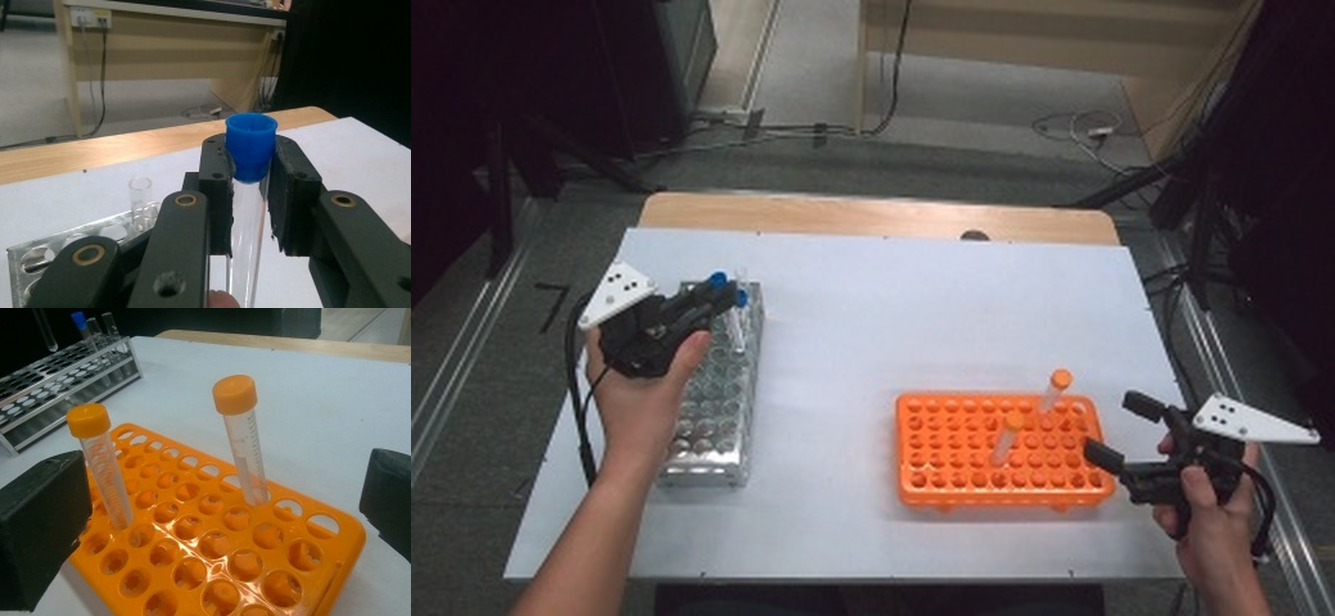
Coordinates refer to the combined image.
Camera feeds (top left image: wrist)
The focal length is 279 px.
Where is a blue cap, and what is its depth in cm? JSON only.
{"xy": [251, 146], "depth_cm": 9.5}
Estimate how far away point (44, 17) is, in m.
3.36
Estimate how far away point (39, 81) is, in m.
2.09
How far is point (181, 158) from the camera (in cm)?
41.5
